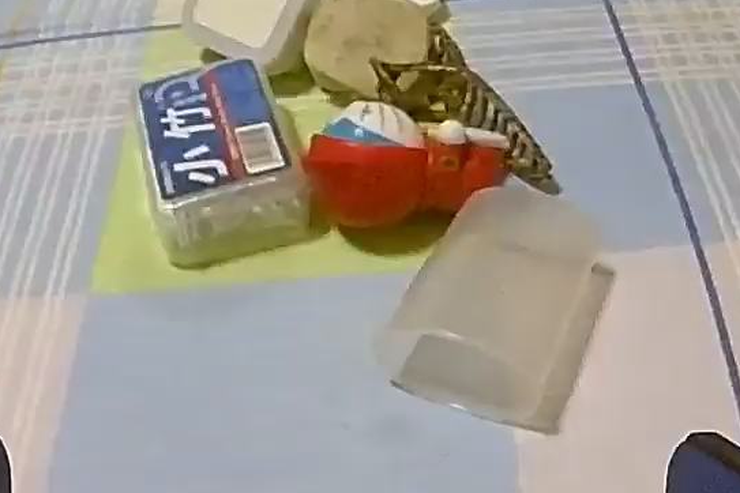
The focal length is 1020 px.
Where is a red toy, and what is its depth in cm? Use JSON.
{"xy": [375, 166], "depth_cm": 35.2}
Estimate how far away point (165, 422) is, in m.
0.323
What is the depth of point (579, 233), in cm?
35.2
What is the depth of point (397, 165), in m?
0.353
